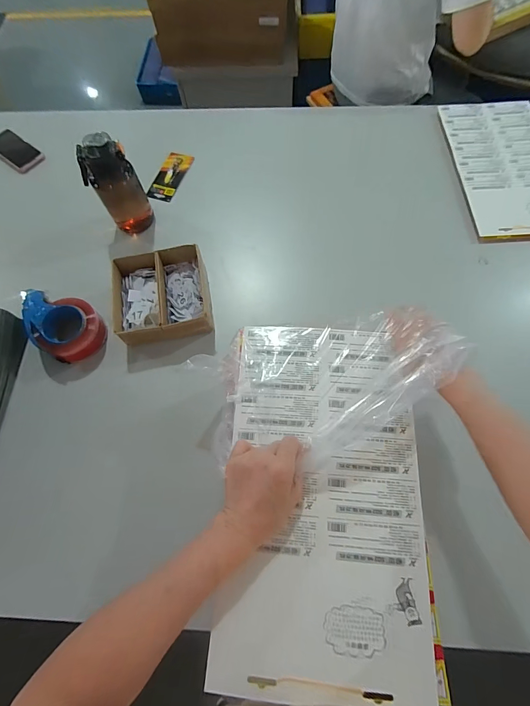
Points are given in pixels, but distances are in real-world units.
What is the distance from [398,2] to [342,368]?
917mm

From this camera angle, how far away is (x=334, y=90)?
112.7 cm

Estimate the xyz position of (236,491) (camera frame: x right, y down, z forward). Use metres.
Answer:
(-0.033, 0.159, 0.386)

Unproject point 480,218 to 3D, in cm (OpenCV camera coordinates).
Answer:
(47.2, -29.5, 73.7)

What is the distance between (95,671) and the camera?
29.9 cm

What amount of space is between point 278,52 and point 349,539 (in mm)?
1542

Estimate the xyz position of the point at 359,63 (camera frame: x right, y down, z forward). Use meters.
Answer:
(0.262, -0.803, 0.933)

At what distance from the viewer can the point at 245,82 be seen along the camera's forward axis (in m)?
1.297

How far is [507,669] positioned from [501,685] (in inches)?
0.86

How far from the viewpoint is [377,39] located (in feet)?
2.802

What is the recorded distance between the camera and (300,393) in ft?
1.513

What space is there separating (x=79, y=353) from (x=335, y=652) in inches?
24.02

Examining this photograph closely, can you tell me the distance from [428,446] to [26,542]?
0.765 metres

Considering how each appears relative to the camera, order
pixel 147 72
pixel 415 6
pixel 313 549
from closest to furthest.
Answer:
pixel 313 549
pixel 415 6
pixel 147 72

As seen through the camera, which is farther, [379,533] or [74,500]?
[74,500]

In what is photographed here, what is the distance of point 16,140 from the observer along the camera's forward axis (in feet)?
2.811

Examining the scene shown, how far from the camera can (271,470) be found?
14.74 inches

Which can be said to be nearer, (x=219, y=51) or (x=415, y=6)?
(x=415, y=6)

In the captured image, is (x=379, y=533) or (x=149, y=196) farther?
(x=149, y=196)

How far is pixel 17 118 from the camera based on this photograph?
0.866 meters

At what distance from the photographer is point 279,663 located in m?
0.354

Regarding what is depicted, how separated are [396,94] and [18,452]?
1.268 meters

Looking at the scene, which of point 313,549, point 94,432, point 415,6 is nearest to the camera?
point 313,549
